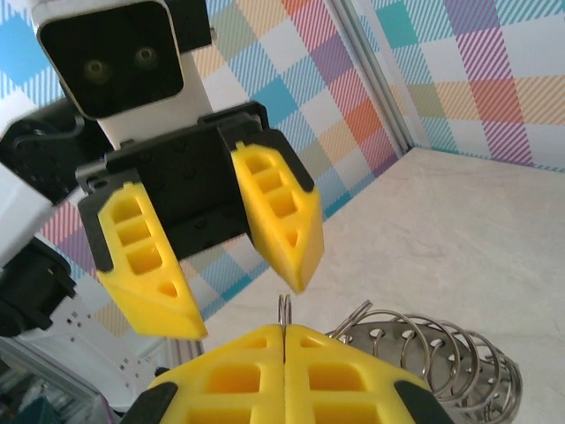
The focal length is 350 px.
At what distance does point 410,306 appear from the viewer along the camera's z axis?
54.4 centimetres

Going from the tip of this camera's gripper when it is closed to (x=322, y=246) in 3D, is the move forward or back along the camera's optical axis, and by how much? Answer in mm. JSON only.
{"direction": "forward", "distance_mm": 50}

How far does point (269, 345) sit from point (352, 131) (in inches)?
34.25

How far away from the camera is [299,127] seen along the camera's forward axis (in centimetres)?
83.4

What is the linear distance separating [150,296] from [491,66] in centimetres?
67.7

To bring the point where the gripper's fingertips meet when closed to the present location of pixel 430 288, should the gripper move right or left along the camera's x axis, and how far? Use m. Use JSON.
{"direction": "right", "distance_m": 0.240}

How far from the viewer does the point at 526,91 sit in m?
0.559

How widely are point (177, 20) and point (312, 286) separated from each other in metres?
0.625

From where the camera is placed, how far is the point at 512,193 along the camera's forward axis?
0.602m

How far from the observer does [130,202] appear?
0.139 metres

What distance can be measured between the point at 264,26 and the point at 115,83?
703 millimetres

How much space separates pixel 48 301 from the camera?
40.6cm

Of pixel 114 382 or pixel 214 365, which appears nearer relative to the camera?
pixel 214 365

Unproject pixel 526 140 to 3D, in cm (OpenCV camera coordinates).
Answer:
(44.9, -13.1, 62.0)

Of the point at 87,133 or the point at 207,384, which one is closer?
the point at 207,384

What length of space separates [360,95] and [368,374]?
2.915ft

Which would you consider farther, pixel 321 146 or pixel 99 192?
pixel 321 146

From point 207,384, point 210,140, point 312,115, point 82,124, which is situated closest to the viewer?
point 207,384

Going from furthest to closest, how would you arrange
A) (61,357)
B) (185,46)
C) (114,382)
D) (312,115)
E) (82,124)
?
(312,115) → (114,382) → (61,357) → (82,124) → (185,46)

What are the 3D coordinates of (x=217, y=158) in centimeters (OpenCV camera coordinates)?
(-3.0, -2.7, 17.2)

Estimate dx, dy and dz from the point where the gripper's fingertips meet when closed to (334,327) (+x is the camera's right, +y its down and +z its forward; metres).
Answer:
(0.095, 0.161, 0.503)

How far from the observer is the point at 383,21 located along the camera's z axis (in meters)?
0.723

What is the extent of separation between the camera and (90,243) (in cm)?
12.5

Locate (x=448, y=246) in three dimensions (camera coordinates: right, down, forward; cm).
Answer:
(29.2, 5.8, 59.0)

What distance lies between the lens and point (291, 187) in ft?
0.462

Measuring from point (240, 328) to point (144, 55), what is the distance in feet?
2.206

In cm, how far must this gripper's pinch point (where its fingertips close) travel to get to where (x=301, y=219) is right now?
5.2
